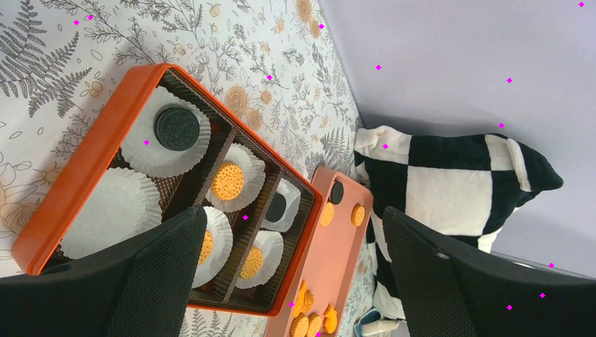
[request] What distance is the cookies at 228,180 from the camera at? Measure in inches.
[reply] The cookies at 228,180 sit about 15.0 in away.
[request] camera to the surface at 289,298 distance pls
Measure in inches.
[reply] Somewhere near 20.2 in.
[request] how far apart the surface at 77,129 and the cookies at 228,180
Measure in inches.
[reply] Roughly 6.6 in in a straight line.
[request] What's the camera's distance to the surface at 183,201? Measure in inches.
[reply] It's about 12.5 in away.
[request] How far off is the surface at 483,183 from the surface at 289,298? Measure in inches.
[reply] It's about 16.7 in.
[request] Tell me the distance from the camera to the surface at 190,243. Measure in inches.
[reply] It's about 5.0 in away.
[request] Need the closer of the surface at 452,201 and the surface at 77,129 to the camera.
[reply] Pretty sure it's the surface at 77,129.
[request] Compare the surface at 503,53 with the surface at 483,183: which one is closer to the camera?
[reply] The closer one is the surface at 503,53.
